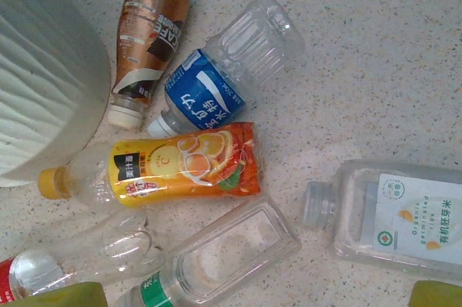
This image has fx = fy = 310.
The answer for where the white label near 438,221 is vertically in the image relative to the blue label near 198,89 is down.
With respect to the blue label near 198,89, the fingertips show up on the right side of the frame.
Carrying the blue label near 198,89 to the white label near 438,221 means a horizontal move to the right in the frame.
